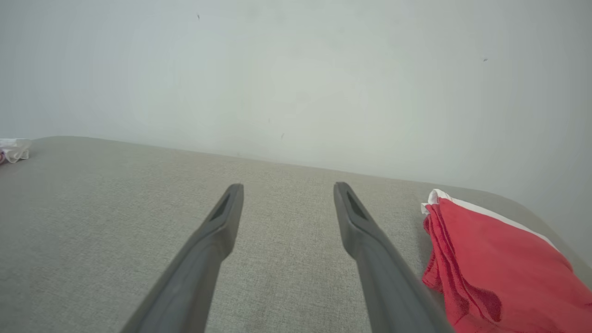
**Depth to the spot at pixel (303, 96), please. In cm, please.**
Its depth is about 50.4 centimetres.

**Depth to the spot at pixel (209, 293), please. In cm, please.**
Its depth is about 7.3 centimetres.

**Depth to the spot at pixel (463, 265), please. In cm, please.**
Its depth is about 18.3 centimetres.

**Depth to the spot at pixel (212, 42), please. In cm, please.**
Its depth is about 48.6 centimetres.

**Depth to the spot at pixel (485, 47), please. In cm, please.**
Its depth is about 39.7 centimetres.

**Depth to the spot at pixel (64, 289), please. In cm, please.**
Its depth is about 19.0 centimetres.

